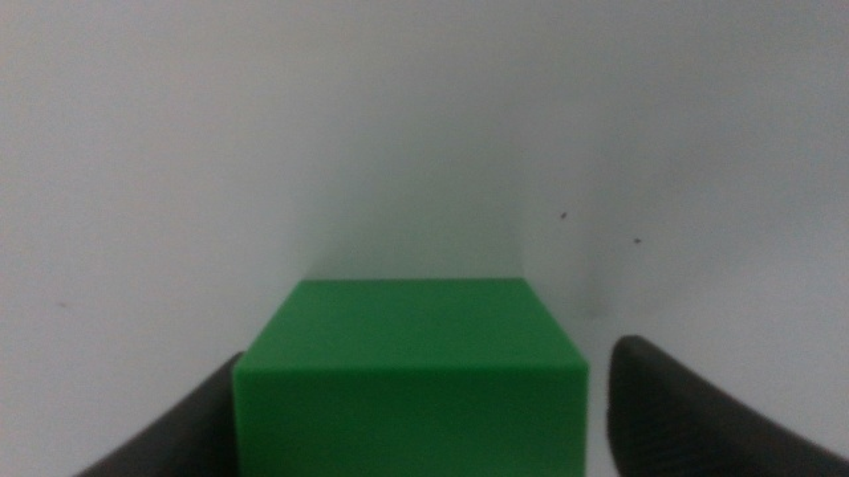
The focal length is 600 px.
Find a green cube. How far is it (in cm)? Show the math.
Position in the image: (407, 378)
Opposite edges: (234, 378), (587, 378)
Size in pixels = 587 - 234 = 353 px
Real size ≈ 5.3 cm
Depth = focal length · real size / size in pixels = 600 · 5.3 / 353 = 9.0 cm
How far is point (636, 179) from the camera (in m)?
0.132
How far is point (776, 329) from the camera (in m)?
0.137
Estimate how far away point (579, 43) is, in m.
0.128
